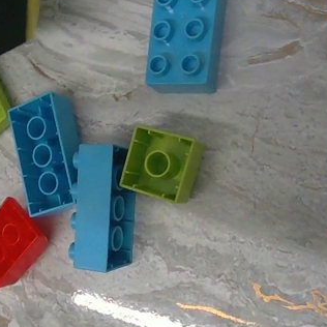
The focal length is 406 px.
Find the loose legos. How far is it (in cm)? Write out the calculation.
Pixel: (101, 210)
Edges: (101, 271), (105, 144)
Size in the image = sqrt((105 - 101)^2 + (271 - 144)^2) = 127 px
Actual size ≈ 6.3 cm
Depth = focal length * actual size / size in the image = 406 * 6.3 / 127 = 20.1 cm
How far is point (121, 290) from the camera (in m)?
0.231
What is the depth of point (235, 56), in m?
0.200
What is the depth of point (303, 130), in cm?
18.8
